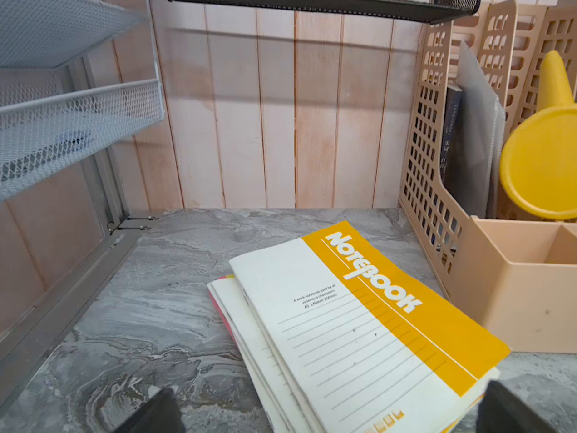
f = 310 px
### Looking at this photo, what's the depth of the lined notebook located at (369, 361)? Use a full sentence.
The lined notebook located at (369, 361) lies at roughly 8.2 in from the camera.

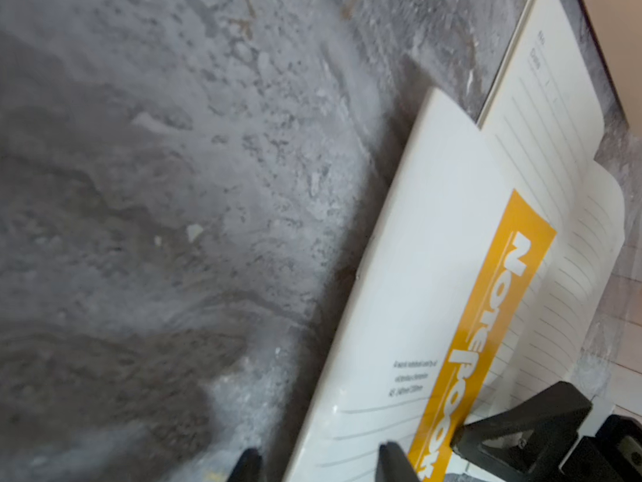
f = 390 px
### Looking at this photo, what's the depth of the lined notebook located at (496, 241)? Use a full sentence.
The lined notebook located at (496, 241) lies at roughly 7.0 in from the camera.

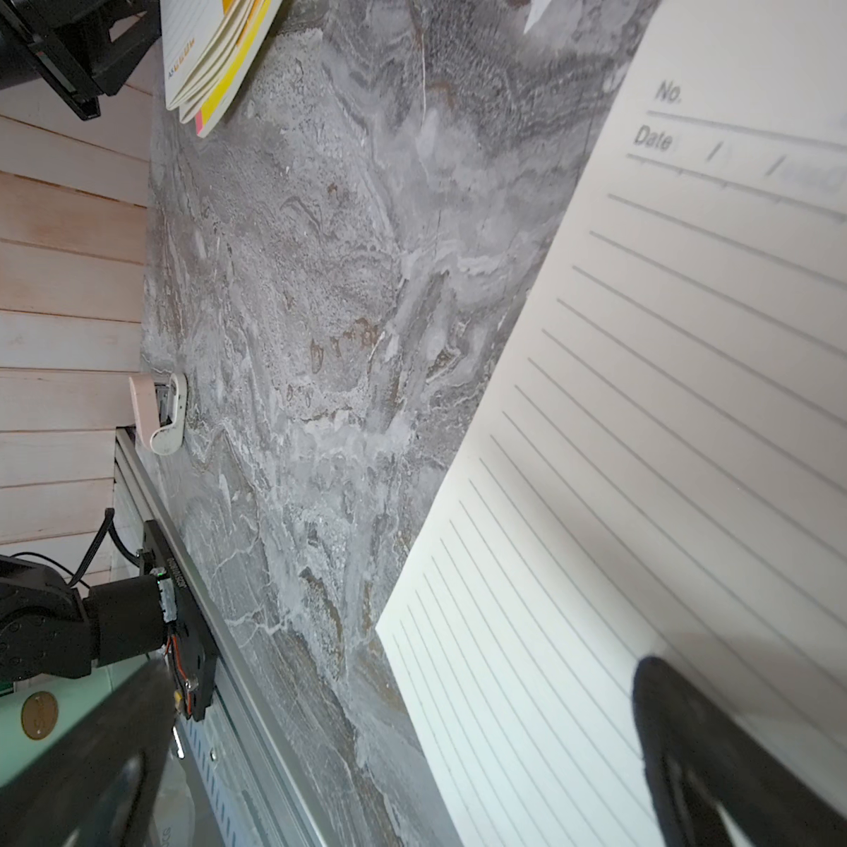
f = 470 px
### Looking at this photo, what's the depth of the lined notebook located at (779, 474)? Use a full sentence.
The lined notebook located at (779, 474) lies at roughly 3.9 in from the camera.

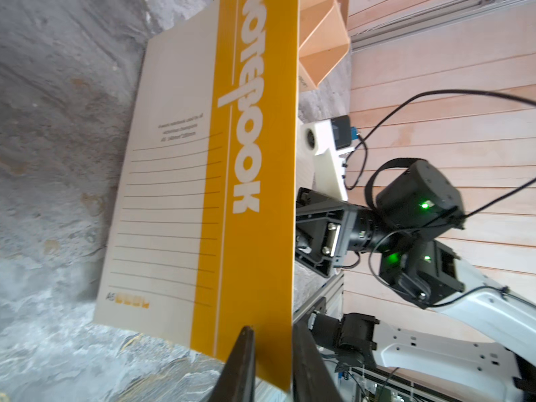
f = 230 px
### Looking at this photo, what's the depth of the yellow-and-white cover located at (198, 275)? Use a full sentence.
The yellow-and-white cover located at (198, 275) lies at roughly 4.5 in from the camera.

